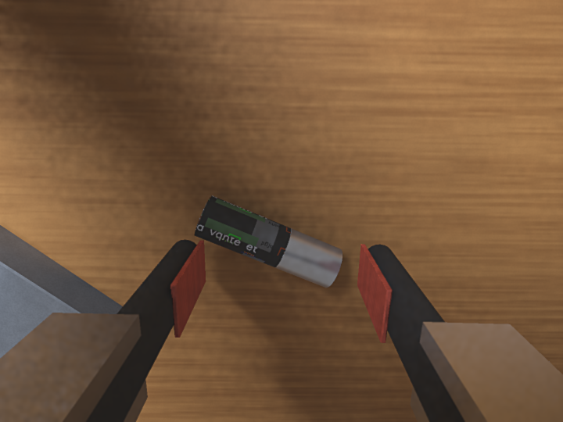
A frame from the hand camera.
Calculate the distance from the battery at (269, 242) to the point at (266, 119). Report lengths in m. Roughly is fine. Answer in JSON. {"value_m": 0.06}
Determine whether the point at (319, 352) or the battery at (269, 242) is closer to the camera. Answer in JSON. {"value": "battery at (269, 242)"}
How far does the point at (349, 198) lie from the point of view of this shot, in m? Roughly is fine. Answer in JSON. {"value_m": 0.18}
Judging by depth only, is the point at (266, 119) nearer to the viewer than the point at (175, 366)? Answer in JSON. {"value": true}
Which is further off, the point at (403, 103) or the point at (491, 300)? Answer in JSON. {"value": "point at (491, 300)"}
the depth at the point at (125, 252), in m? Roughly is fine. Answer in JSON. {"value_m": 0.18}
